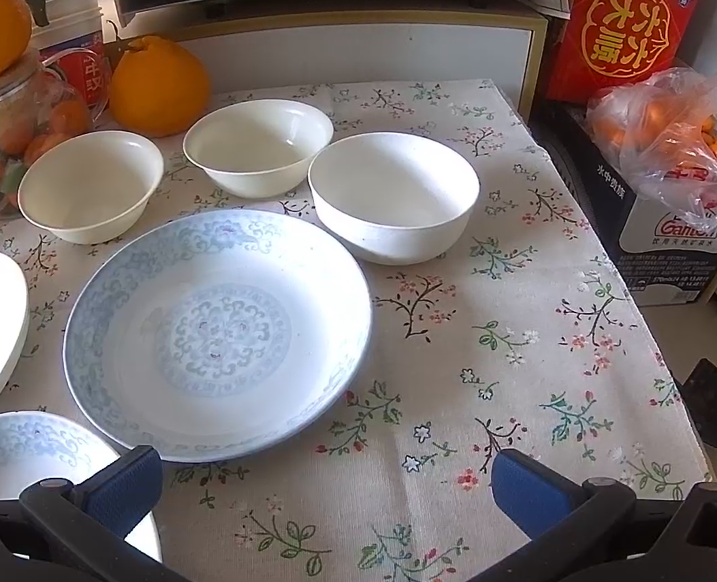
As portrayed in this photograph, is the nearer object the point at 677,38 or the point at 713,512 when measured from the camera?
the point at 713,512

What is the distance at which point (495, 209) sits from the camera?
375 mm

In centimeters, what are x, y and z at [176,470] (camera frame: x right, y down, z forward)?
(-9.1, 8.9, 23.1)

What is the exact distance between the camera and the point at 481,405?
0.26m

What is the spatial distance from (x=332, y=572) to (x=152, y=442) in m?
0.11

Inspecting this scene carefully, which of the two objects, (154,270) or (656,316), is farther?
(656,316)

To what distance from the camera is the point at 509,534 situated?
21.2cm

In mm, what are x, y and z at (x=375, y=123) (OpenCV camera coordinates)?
(17, -158, 460)

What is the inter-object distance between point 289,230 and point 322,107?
0.21 metres

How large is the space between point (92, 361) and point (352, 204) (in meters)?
0.20

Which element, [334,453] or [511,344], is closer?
[334,453]

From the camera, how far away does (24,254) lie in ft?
1.10

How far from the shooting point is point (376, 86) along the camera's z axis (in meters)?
0.51

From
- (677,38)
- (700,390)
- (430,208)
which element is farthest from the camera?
(677,38)

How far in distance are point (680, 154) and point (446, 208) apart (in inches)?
13.51

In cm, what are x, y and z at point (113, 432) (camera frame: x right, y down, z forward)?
(-11.7, 6.6, 21.4)

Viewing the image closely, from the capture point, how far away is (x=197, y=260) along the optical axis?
321mm

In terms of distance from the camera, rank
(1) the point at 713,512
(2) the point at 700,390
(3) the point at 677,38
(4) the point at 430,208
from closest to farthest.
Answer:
(1) the point at 713,512
(4) the point at 430,208
(2) the point at 700,390
(3) the point at 677,38

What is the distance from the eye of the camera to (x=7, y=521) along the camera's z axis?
0.07 m

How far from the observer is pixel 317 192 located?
31.9cm

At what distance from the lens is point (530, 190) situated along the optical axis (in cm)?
38.7

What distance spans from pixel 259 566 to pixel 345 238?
19.0 centimetres

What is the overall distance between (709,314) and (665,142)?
1.263 ft
